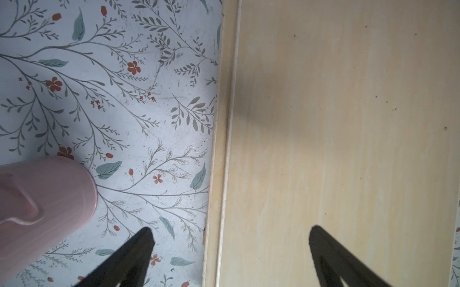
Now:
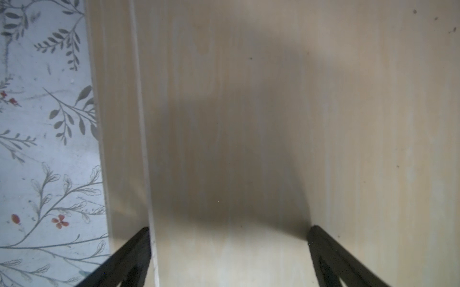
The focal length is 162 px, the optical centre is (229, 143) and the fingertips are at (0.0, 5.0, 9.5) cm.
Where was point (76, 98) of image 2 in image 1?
[189, 102]
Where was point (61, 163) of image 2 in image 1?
[169, 140]
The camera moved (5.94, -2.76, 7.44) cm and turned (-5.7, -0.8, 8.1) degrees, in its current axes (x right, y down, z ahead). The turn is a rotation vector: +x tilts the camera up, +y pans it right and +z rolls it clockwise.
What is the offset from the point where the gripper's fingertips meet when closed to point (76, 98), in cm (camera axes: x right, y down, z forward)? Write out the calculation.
Match in image 1: (189, 102)
Lens distortion: small
Corrected for the turn = (189, 102) rotated by (5.7, 0.8, -8.1) degrees = (184, 91)
Disparity in x = 184 - 76 = 108 px
Pixels from centre = 184 - 229 = -45 px
Depth = (focal length · move right - pixels from centre · move ahead) / disparity = (162 · 5.94 - (-45) · 7.44) / 108 = (962.28 - (-334.8)) / 108 = 1297.08 / 108 = 12.0 cm
Right of the camera ≈ -11.4 cm
Down from the camera ≈ -3.1 cm
Offset = (right, down, depth) - fingertips = (-11.4, -3.1, 12.0) - (0.0, 5.0, 9.5) = (-11.4, -8.1, 2.5) cm
Between the fingers? no
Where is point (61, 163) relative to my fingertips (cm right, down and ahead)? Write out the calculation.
Match in image 1: (169, 140)
Lens distortion: small
Corrected for the turn = (169, 140) rotated by (5.7, 0.8, -8.1) degrees = (170, 132)
Disparity in x = 170 - 61 = 109 px
Pixels from centre = 170 - 229 = -59 px
Depth = (focal length · move right - pixels from centre · move ahead) / disparity = (162 · 5.94 - (-59) · 7.44) / 109 = (962.28 - (-438.96)) / 109 = 1401.24 / 109 = 12.9 cm
Right of the camera ≈ -13.5 cm
Down from the camera ≈ 1.5 cm
Offset = (right, down, depth) - fingertips = (-13.5, 1.5, 12.9) - (0.0, 5.0, 9.5) = (-13.5, -3.5, 3.4) cm
Between the fingers? no
